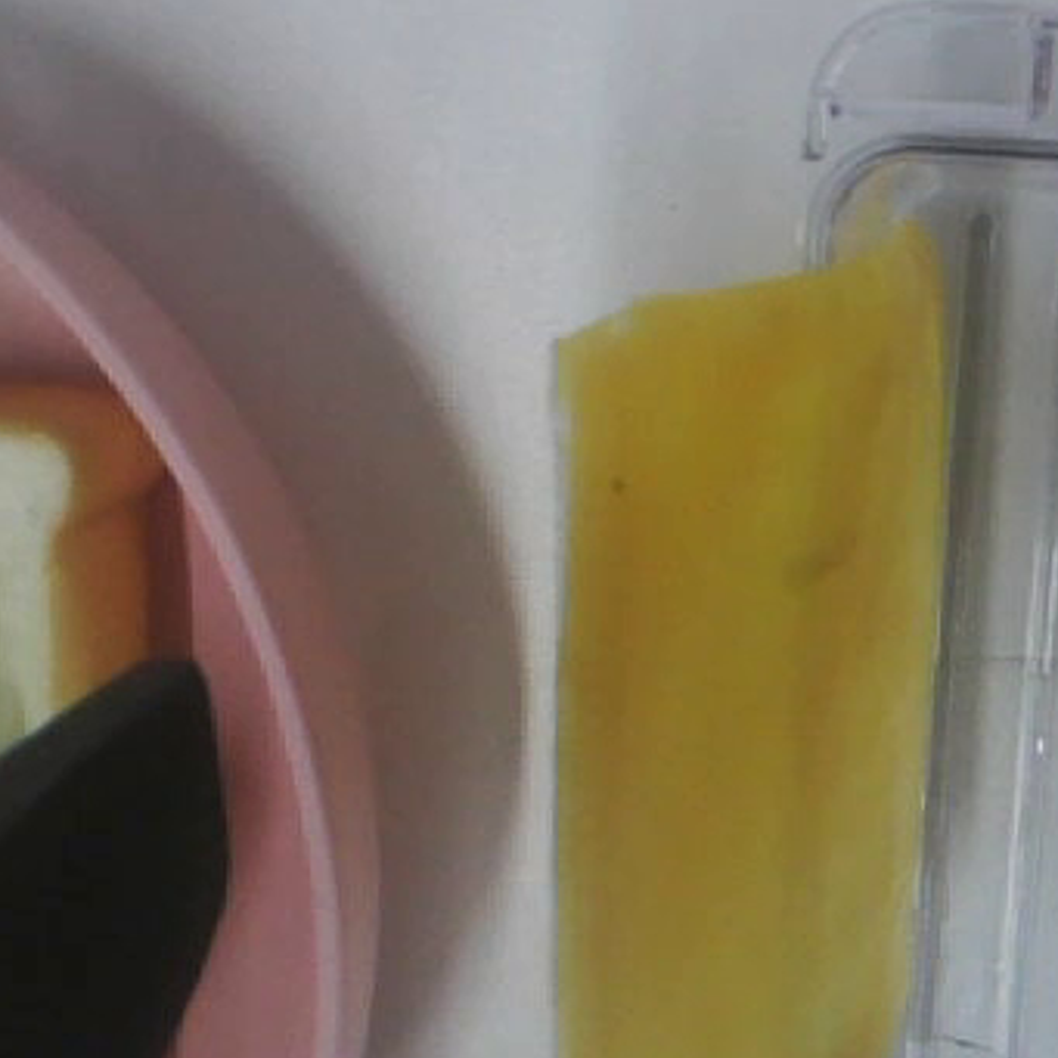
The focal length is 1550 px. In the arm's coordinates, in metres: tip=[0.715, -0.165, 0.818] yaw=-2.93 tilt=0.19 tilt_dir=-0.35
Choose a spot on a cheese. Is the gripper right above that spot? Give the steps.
Cheese: at (746, 696)
Where the gripper would land: (778, 687)
Error right in the image ≈ -0.002 m
Error up in the image ≈ -0.002 m
Image right, in the arm's axes = (cos(yaw), sin(yaw)) = (cos(-2.93), sin(-2.93)) = (-0.978, -0.210)
Image up, in the arm's axes = (-sin(yaw), cos(yaw)) = (0.210, -0.978)
Move = error right × image right + error up × image up = -0.002 × (-0.978, -0.210) + (-0.002) × (0.210, -0.978) = (0.002, 0.002) m
Target = tip + move = (0.715, -0.165) + (0.002, 0.002) = (0.717, -0.163) m
Length of the move = √(0.002² + 0.002²) = 0.003 m
Lined up (within 0.02 m)? 0.003 < 0.02, so yes
